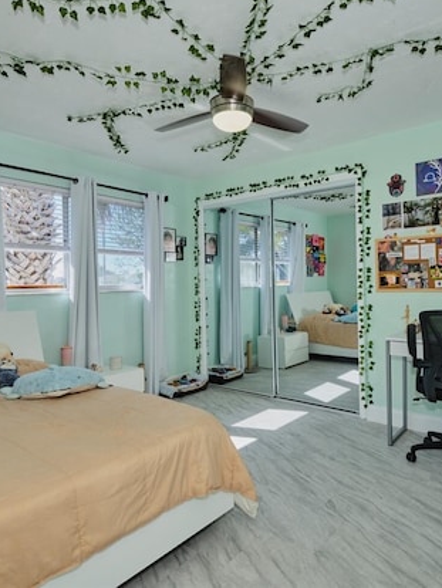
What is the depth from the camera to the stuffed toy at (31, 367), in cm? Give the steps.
Edges: (17, 370), (48, 364)
True size across the line of sight ≈ 23.3 cm
Size in pixels = √((48 - 17)² + (370 - 364)²) = 32 px
Focal length ≈ 390 px
Distance from the camera = focal length × true size / size in pixels = 390 × 23.3 / 32 = 284.0 cm
